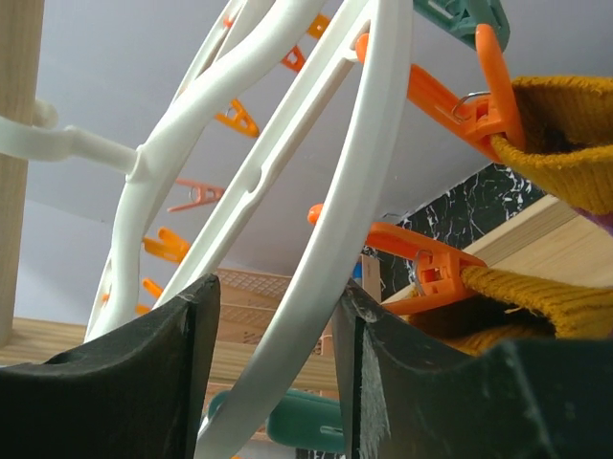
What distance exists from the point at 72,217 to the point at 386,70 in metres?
0.908

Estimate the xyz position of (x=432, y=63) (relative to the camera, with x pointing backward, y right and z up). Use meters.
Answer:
(-0.532, 0.160, 0.211)

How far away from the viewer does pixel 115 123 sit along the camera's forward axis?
0.653 m

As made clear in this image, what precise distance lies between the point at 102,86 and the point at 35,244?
0.400 meters

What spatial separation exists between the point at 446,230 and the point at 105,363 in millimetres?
688

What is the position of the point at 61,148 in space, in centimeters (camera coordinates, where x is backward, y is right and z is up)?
(-20.3, -12.3, 4.0)

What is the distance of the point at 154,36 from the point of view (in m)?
0.521

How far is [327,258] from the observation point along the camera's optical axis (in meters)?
0.117

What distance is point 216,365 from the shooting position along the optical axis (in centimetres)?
49.9

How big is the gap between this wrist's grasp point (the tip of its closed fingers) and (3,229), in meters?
0.208

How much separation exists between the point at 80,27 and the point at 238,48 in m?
0.425

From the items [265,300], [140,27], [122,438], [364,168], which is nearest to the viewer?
[122,438]

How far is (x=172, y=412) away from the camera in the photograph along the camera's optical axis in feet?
0.292

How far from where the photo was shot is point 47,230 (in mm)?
826

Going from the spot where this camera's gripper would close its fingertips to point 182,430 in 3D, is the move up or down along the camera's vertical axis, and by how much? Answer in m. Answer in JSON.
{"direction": "down", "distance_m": 0.028}

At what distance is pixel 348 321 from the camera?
0.343 feet

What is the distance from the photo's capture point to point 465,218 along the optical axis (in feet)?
2.198

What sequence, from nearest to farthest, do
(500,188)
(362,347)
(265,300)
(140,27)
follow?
(362,347), (140,27), (500,188), (265,300)

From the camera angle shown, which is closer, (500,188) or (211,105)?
(211,105)

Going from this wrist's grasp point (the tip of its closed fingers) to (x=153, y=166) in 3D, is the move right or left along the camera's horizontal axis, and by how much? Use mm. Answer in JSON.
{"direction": "left", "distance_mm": 75}

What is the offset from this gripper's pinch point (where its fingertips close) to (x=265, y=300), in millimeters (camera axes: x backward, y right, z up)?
(-775, -79, -140)

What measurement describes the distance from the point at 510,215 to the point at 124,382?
2.050 feet

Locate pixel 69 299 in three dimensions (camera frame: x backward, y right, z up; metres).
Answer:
(-0.796, -0.466, -0.138)

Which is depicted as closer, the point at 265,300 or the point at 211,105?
the point at 211,105

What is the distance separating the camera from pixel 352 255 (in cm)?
11.8

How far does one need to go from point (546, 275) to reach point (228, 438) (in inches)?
19.95

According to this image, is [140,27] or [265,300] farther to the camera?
[265,300]
